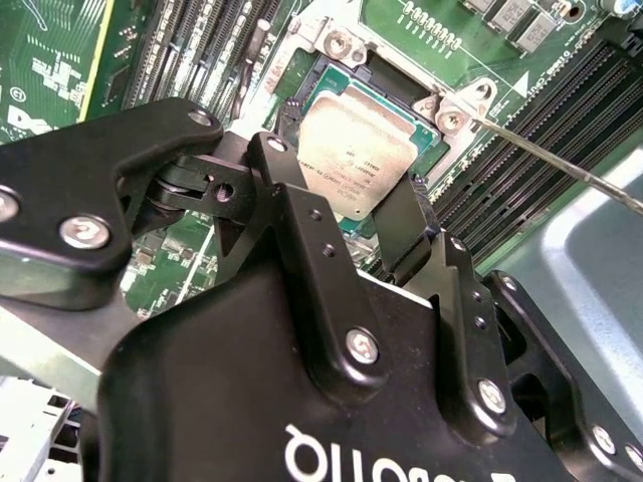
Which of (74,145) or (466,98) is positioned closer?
(74,145)

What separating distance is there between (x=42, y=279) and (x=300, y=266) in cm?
4.2

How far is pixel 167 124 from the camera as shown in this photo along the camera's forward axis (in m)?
0.098

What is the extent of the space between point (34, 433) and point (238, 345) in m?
0.219

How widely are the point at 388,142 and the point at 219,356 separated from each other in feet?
0.326

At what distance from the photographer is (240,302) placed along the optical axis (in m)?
0.073

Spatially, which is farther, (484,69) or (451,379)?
(484,69)

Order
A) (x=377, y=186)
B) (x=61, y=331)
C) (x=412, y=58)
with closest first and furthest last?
(x=61, y=331)
(x=412, y=58)
(x=377, y=186)

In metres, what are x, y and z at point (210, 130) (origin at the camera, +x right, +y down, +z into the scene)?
(-0.029, -0.029, 0.106)

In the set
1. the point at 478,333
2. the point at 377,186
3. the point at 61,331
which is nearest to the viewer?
the point at 61,331

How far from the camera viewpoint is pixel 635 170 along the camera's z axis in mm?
148

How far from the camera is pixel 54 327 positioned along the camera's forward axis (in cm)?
6.1

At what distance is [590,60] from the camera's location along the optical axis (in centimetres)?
12.5

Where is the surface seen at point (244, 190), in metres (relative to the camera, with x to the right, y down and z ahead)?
(-0.021, -0.014, 0.114)

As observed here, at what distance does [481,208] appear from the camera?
0.529ft

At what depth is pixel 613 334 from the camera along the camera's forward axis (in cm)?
12.9

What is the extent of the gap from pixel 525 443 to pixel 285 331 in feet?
0.177

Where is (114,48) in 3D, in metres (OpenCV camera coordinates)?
(-0.056, -0.052, 0.107)

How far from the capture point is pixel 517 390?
0.339 ft

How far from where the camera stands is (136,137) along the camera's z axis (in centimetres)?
8.8

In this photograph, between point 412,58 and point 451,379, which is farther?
point 412,58

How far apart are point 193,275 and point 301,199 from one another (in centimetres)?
11.8

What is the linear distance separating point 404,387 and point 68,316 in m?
0.059
